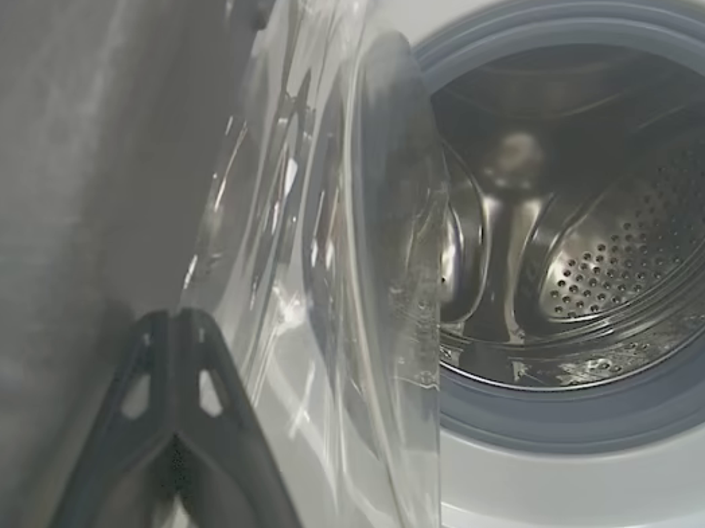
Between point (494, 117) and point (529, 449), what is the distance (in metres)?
0.263

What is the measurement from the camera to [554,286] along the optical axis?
21.46 inches

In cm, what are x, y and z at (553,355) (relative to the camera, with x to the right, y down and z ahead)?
(15.2, 7.2, 56.2)

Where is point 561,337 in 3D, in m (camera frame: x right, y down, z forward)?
(0.157, 0.058, 0.557)

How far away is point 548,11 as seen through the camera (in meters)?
0.457

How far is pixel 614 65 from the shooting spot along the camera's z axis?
18.37 inches

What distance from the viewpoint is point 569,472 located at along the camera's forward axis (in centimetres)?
56.6

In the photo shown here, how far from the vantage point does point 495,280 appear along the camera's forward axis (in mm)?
551

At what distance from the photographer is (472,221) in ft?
1.765

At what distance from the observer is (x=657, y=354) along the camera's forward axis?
0.539m

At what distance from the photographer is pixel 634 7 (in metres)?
0.452

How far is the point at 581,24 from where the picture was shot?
0.456m

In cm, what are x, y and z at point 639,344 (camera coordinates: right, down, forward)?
(20.6, 6.0, 54.3)

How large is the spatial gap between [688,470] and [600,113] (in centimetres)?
27.4
